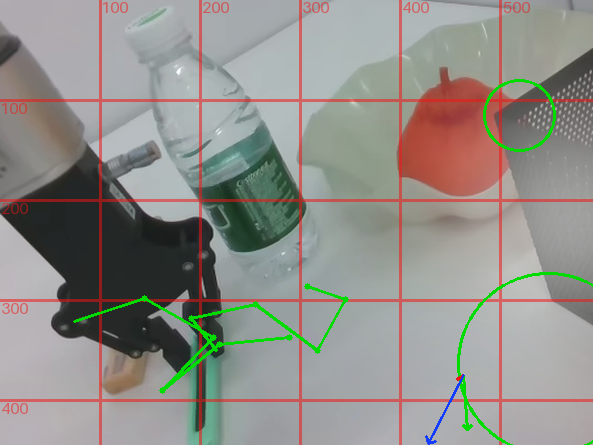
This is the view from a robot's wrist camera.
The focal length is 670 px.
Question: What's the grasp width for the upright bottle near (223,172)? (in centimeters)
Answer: 5.9 centimeters

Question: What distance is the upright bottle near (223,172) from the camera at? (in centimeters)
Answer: 39.3 centimeters

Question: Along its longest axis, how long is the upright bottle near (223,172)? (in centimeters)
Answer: 17.9 centimeters

